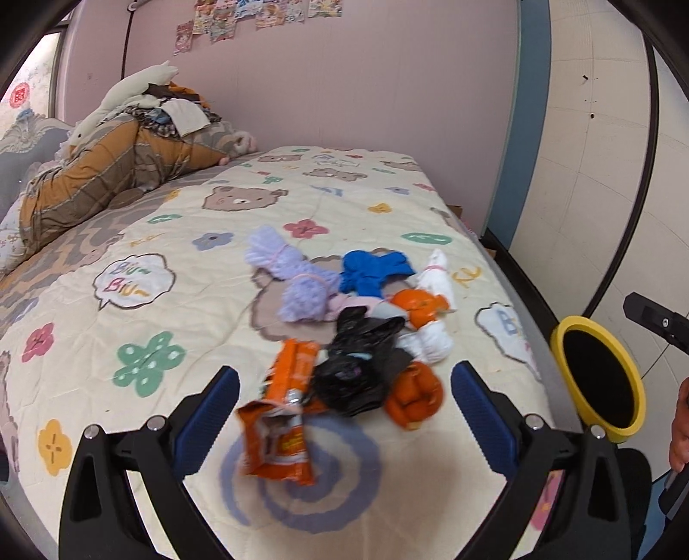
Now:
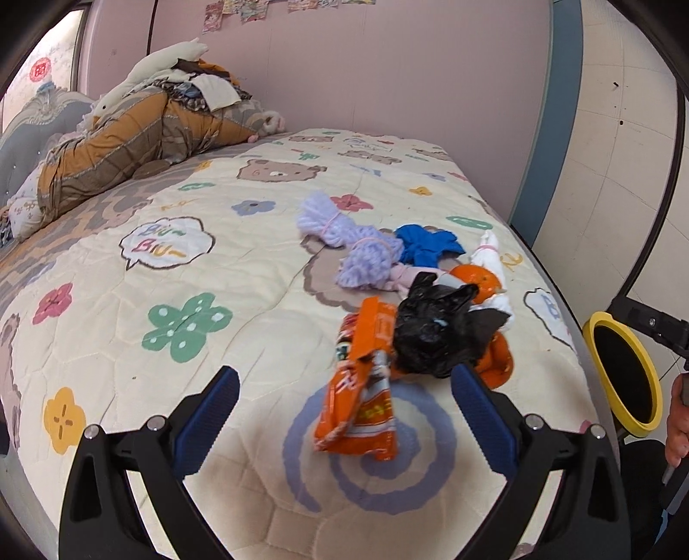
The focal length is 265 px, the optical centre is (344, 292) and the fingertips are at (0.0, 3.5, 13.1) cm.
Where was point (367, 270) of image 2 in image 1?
[301, 306]
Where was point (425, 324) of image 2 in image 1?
[343, 362]
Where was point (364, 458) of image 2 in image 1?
[288, 482]
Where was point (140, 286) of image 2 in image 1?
[111, 326]
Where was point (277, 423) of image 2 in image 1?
[218, 449]
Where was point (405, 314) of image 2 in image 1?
[337, 347]
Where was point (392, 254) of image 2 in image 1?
[327, 287]
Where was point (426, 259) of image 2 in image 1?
[368, 287]
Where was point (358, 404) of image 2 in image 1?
[275, 437]
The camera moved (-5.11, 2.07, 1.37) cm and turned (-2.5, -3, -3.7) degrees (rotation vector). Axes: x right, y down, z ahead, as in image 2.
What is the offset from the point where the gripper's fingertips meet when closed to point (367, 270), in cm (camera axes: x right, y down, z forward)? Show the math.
Match in image 1: (301, 306)
Lens distortion: small
Corrected for the turn = (301, 306) rotated by (2.5, 3, 3.7) degrees = (315, 292)
Parallax in x = 315 - 367 = -52 px
Pixels from centre = 315 - 344 = -29 px
Depth = (focal length × move right - pixels from centre × move ahead) / parallax = (265 × (-5.11) - (-29) × 1.37) / (-52) = (-1354.15 - (-39.73)) / (-52) = -1314.42 / (-52) = 25.3 cm
Right of the camera = (x - centre x) × depth / focal length = (367 - 344) × 25.3 / 265 = 2.2 cm
Down from the camera = (y - centre y) × depth / focal length = (270 - 292) × 25.3 / 265 = -2.1 cm
Offset = (right, down, depth) - fingertips = (2.2, -2.1, 25.3) - (0.0, 3.5, 13.1) = (2.2, -5.6, 12.2) cm
Would closing now pinch that exact spot? no
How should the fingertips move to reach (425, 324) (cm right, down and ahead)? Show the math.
Match in image 1: (343, 362)
Lens distortion: small
Corrected for the turn = (343, 362) rotated by (2.5, 3, 3.7) degrees = (353, 350)
Parallax in x = 353 - 425 = -72 px
Pixels from centre = 353 - 344 = 9 px
Depth = (focal length × move right - pixels from centre × move ahead) / parallax = (265 × (-5.11) - 9 × 1.37) / (-72) = (-1354.15 - 12.33) / (-72) = -1366.48 / (-72) = 19.0 cm
Right of the camera ≈ 6.0 cm
Down from the camera ≈ 2.3 cm
Offset = (right, down, depth) - fingertips = (6.0, 2.3, 19.0) - (0.0, 3.5, 13.1) = (6.0, -1.2, 5.9) cm
Would closing now pinch that exact spot? no
